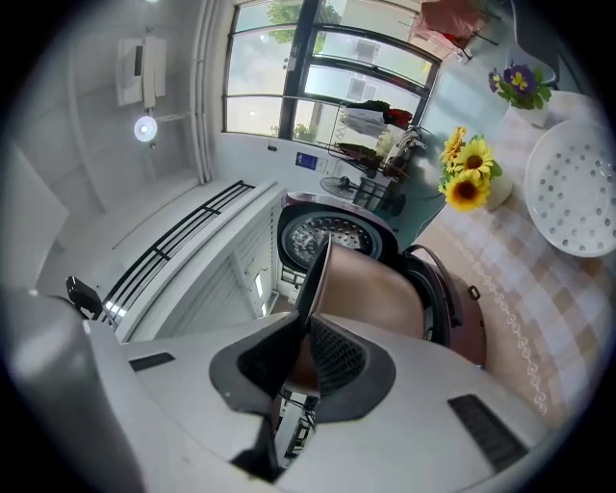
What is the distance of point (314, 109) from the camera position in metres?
2.28

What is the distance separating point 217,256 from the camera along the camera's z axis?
181.1cm

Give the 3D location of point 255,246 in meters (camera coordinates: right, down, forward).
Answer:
(-1.359, 0.066, 3.682)

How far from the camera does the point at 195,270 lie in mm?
1579

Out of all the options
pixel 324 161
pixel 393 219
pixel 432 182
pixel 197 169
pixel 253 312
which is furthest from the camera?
pixel 253 312

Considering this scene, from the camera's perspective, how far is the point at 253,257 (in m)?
3.73

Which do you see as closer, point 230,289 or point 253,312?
point 230,289

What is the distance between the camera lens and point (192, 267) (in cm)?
158.3

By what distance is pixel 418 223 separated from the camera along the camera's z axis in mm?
1593

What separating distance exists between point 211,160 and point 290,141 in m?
2.49

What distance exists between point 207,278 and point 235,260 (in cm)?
79.5

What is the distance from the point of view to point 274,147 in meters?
2.82

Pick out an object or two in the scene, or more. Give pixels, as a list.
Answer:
- steamer tray (577, 197)
- sunflowers (467, 178)

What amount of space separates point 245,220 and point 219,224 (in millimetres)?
444

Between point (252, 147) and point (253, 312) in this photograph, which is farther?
point (253, 312)

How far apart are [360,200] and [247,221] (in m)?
2.27

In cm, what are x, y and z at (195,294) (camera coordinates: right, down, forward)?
(-144.3, 64.3, 156.1)

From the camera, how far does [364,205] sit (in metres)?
2.96
